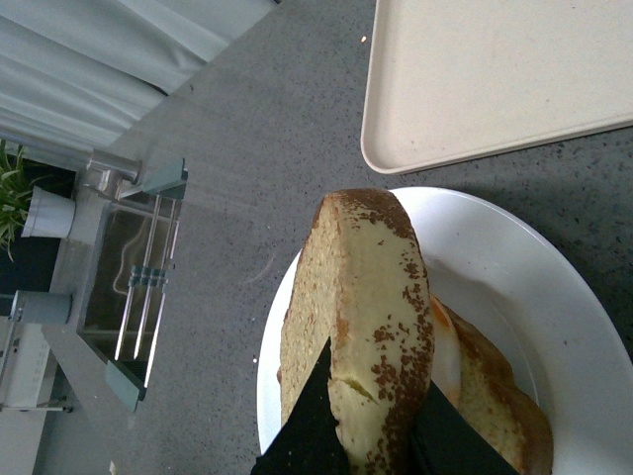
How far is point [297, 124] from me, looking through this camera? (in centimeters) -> roughly 37 centimeters
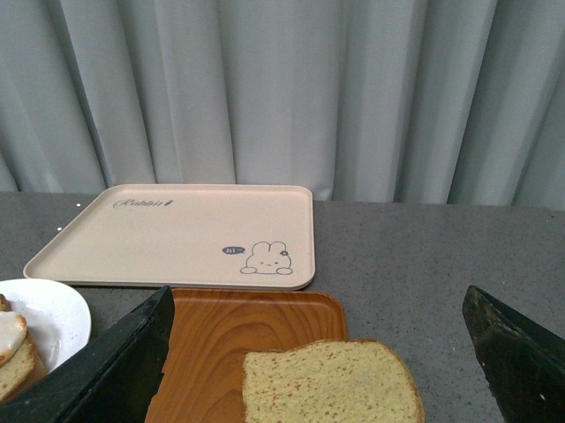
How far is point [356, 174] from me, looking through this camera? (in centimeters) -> roughly 63 centimeters
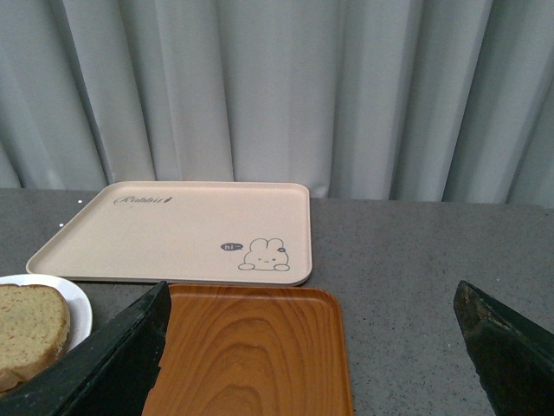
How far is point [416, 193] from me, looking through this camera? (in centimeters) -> roughly 64 centimeters
